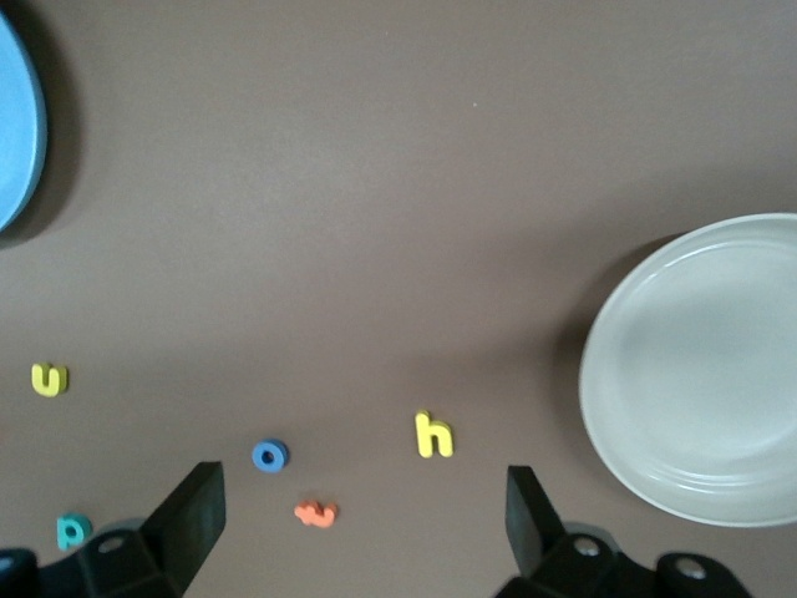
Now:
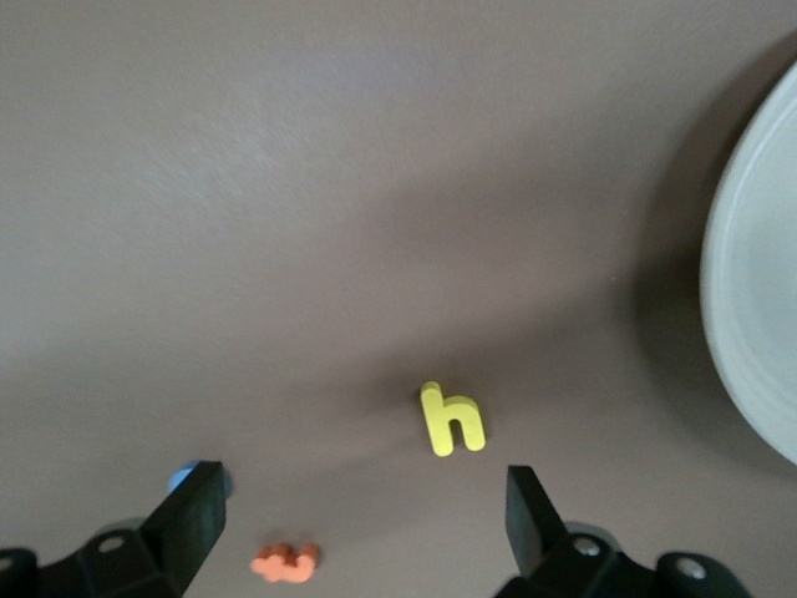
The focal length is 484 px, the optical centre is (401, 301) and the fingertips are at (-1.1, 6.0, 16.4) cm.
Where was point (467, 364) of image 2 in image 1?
[446, 399]
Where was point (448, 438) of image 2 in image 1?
[429, 446]
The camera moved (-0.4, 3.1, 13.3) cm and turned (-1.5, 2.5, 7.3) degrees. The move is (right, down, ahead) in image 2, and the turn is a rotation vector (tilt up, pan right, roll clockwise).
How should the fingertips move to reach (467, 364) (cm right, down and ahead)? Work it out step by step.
Match in image 1: (446, 399)
Lens distortion: small
With the camera's turn undone = (446, 399) rotated by (1.5, -2.5, -7.3) degrees = (436, 380)
Shift in x = 436 - 467 = -31 px
Pixels from centre = 436 - 401 = 35 px
Depth = (focal length * move right - pixels from centre * move ahead) / shift = (484 * (-0.4) - 35 * 13.3) / (-31) = (-193.6 - 465.5) / (-31) = -659.1 / (-31) = 21.3 cm
Right of the camera = (x - centre x) * depth / focal length = (467 - 401) * 21.3 / 484 = 2.9 cm
Down from the camera = (y - centre y) * depth / focal length = (364 - 301) * 21.3 / 484 = 2.8 cm
Offset = (right, down, depth) - fingertips = (2.9, 2.8, 21.3) - (-1.1, 6.0, 16.4) = (4.0, -3.2, 4.9) cm
Between the fingers? no
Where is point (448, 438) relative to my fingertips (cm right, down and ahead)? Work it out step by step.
Match in image 1: (429, 446)
Lens distortion: small
With the camera's turn undone = (429, 446) rotated by (1.5, -2.5, -7.3) degrees = (425, 429)
Shift in x = 425 - 448 = -23 px
Pixels from centre = 425 - 401 = 24 px
Depth = (focal length * move right - pixels from centre * move ahead) / shift = (484 * (-0.4) - 24 * 13.3) / (-23) = (-193.6 - 319.2) / (-23) = -512.8 / (-23) = 22.3 cm
Right of the camera = (x - centre x) * depth / focal length = (448 - 401) * 22.3 / 484 = 2.2 cm
Down from the camera = (y - centre y) * depth / focal length = (438 - 301) * 22.3 / 484 = 6.3 cm
Offset = (right, down, depth) - fingertips = (2.2, 6.3, 22.3) - (-1.1, 6.0, 16.4) = (3.3, 0.3, 5.9) cm
Between the fingers? no
